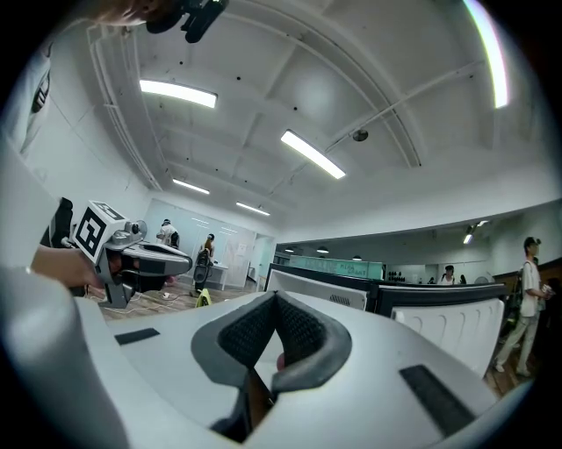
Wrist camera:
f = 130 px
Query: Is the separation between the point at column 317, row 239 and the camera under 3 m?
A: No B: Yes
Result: A
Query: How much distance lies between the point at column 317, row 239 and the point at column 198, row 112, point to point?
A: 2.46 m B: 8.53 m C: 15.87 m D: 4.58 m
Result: D
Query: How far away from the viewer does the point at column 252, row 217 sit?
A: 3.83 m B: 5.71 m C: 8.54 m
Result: B
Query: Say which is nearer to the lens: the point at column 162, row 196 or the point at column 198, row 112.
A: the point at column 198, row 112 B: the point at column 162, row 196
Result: A
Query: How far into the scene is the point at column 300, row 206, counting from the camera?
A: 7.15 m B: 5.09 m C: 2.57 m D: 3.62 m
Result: B
